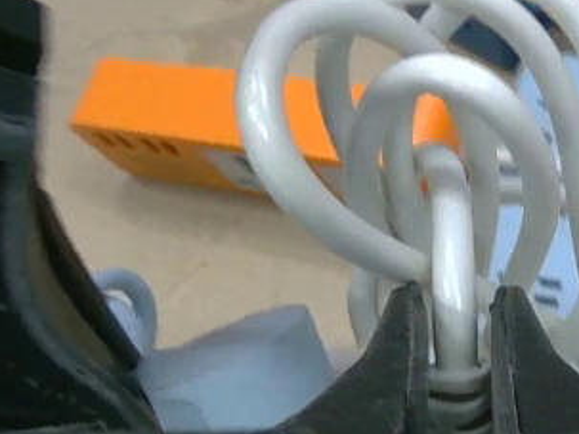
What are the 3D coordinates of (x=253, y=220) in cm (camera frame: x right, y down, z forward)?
(-1.3, 0.1, 35.7)

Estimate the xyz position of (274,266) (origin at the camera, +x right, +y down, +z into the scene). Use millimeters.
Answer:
(-4, 20, 345)

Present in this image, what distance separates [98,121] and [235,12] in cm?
10.0

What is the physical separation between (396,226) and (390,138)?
1.6 centimetres

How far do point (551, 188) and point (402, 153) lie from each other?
2.7cm

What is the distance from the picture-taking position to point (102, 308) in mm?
204

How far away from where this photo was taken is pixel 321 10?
139mm

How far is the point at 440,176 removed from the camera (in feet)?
0.483

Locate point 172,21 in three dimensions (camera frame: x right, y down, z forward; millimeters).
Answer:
(-55, -96, 424)

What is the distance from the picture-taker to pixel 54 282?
178mm

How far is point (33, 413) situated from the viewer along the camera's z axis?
18.9 centimetres

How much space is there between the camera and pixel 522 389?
0.094 metres

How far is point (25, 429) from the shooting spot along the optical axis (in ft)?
0.630

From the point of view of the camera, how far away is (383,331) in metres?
0.122

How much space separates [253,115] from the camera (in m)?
0.131

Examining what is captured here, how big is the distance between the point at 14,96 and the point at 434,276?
74mm
